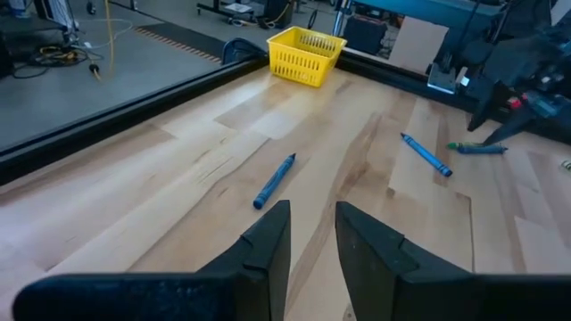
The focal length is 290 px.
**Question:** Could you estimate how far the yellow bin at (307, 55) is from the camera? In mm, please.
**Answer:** Somewhere near 459 millimetres.

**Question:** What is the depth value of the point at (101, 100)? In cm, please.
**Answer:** That's 188.4 centimetres.

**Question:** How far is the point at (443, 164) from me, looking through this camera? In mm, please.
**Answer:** Close to 349 millimetres.

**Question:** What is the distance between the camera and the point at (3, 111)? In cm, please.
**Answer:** 161.5 centimetres, roughly.

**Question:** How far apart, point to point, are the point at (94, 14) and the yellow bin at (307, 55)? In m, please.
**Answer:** Looks like 3.802 metres.

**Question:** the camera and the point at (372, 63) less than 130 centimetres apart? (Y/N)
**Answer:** Y.

